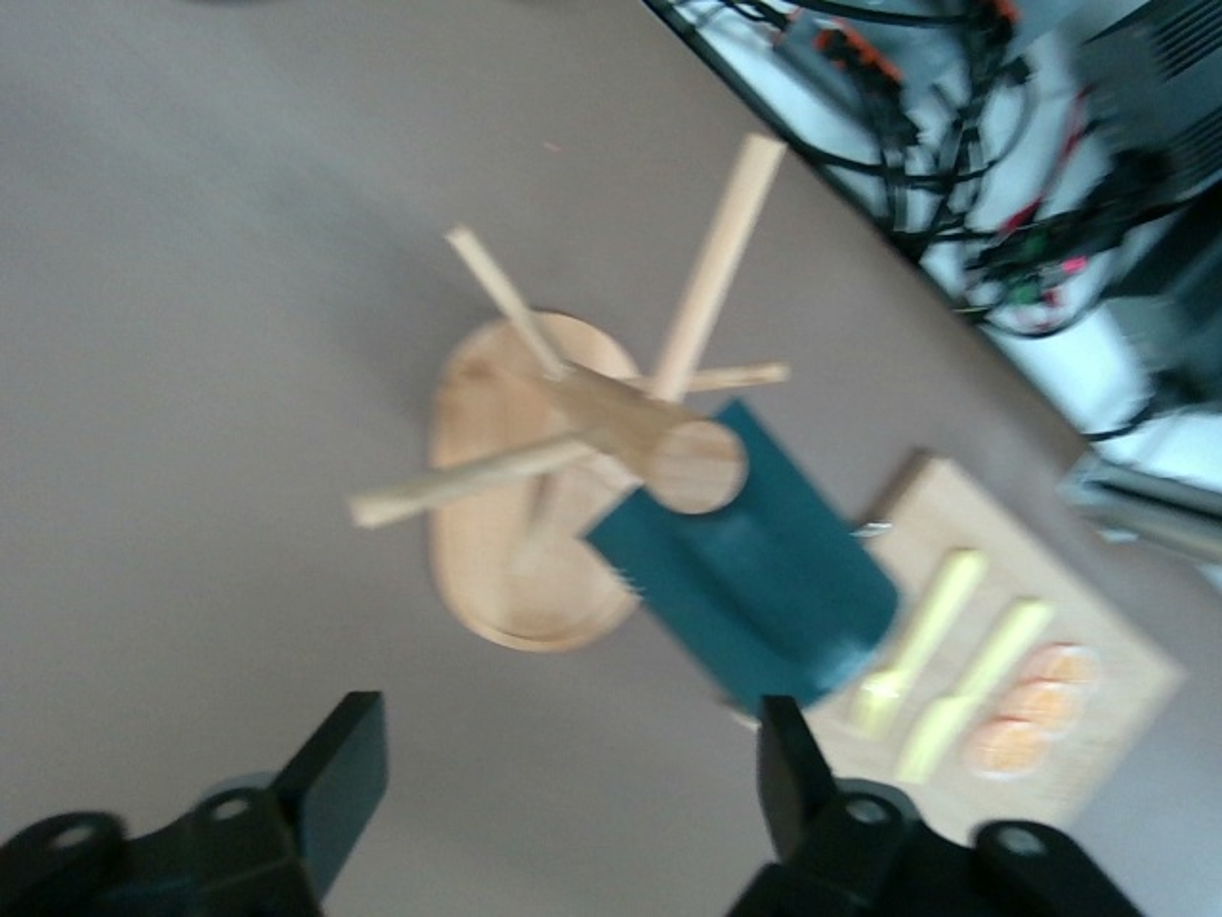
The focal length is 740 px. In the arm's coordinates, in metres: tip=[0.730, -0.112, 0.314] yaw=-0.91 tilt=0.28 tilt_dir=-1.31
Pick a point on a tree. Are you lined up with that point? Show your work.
Tree: at (692, 465)
Spot straight below the gripper: (472, 473)
Gap right in the picture ~ 0.038 m
Gap up in the picture ~ 0.057 m
Picture right, in the arm's axes = (cos(yaw), sin(yaw)) = (cos(-0.91), sin(-0.91)) = (0.614, -0.790)
Picture up, in the arm's axes = (-sin(yaw), cos(yaw)) = (0.790, 0.614)
Move = gap right * picture right + gap up * picture up = 0.038 * (0.614, -0.790) + 0.057 * (0.790, 0.614) = (0.068, 0.005) m
Goal = tip + move = (0.730, -0.112) + (0.068, 0.005) = (0.798, -0.107) m
Distance to move = sqrt(0.068**2 + 0.005**2) = 0.068 m
Lined up (within 0.02 m)? 0.068 >= 0.02, so no
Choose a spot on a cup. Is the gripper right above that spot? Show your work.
Cup: at (766, 574)
Spot straight below the gripper: (472, 473)
Gap right in the picture ~ 0.064 m
Gap up in the picture ~ 0.022 m (measured in the arm's xy plane; from this camera angle, the point appears below the landing spot)
Picture right, in the arm's axes = (cos(yaw), sin(yaw)) = (cos(-0.91), sin(-0.91)) = (0.614, -0.790)
Picture up, in the arm's axes = (-sin(yaw), cos(yaw)) = (0.790, 0.614)
Move = gap right * picture right + gap up * picture up = 0.064 * (0.614, -0.790) + 0.022 * (0.790, 0.614) = (0.057, -0.037) m
Goal = tip + move = (0.730, -0.112) + (0.057, -0.037) = (0.787, -0.149) m
Distance to move = sqrt(0.057**2 + (-0.037)**2) = 0.068 m
Lined up (within 0.02 m)? 0.068 >= 0.02, so no
